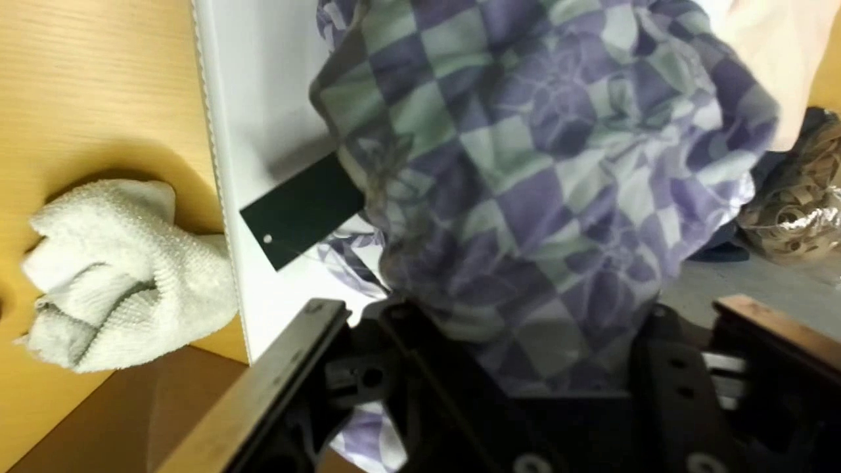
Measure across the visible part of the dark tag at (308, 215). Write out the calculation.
Physical size ~ 3.1 cm
Endpoints: (285, 181), (323, 237)
Apparent size = sqrt((323 - 285)**2 + (237 - 181)**2) = 68 px
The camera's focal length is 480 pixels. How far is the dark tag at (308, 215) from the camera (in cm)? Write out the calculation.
Depth = focal length * physical size / apparent size = 480 * 3.1 / 68 = 21.9 cm
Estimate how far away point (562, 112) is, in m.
0.110
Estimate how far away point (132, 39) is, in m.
0.325
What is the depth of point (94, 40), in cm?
31.9
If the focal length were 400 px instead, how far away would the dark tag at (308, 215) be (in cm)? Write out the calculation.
Depth = focal length * physical size / apparent size = 400 * 3.1 / 68 = 18.2 cm
